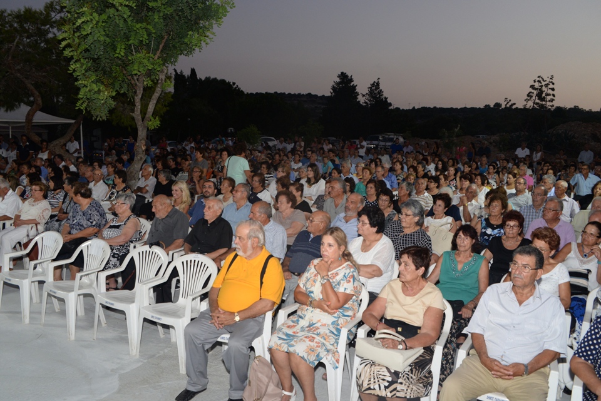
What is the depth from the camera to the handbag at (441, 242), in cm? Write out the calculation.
Edge pixels: (439, 226), (439, 256)
True size across the view ≈ 28.3 cm
Size in pixels = 256 - 226 = 30 px
Focal length ≈ 470 px
Distance = focal length × true size / size in pixels = 470 × 28.3 / 30 = 443.4 cm
